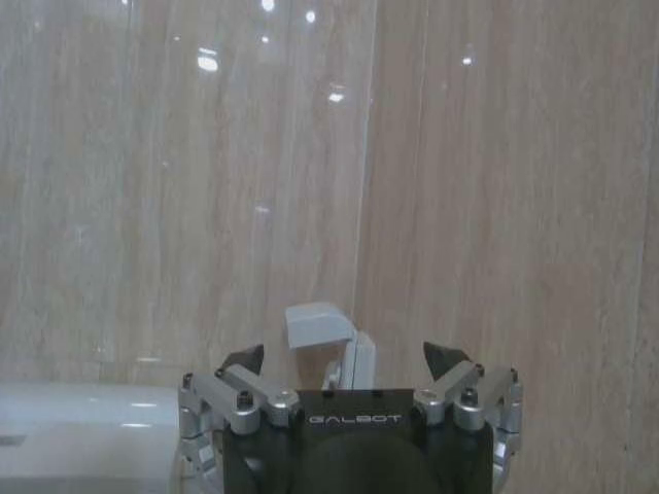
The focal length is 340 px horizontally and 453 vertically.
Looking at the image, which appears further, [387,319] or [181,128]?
[181,128]

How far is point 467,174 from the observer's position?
15.02 inches

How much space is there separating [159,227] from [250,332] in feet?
0.762

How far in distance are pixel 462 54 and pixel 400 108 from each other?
0.593 feet

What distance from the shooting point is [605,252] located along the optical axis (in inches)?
8.78

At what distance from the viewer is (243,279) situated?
26.21 inches

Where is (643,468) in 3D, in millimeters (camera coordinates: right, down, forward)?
(181, 97, 193)

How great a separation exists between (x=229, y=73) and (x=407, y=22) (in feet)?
1.171

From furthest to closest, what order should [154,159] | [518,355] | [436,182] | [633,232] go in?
[154,159] → [436,182] → [518,355] → [633,232]

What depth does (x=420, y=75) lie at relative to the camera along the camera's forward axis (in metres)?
0.520

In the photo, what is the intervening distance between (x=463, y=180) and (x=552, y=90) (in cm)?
12.2

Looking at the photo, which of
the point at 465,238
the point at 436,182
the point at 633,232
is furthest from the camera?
the point at 436,182

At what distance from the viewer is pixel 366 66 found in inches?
29.36

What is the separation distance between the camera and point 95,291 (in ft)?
1.996

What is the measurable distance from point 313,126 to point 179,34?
29.8cm

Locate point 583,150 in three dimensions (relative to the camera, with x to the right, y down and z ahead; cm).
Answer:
(18.6, -5.5, 24.5)

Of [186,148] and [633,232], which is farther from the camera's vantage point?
[186,148]

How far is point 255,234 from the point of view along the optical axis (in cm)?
67.3

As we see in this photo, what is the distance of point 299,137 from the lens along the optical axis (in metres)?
0.700

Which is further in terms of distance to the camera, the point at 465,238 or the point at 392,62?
the point at 392,62

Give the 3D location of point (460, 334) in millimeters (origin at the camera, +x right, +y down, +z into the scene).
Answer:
(142, 72, 370)

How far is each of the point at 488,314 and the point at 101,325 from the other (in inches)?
25.68

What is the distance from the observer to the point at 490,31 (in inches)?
14.27
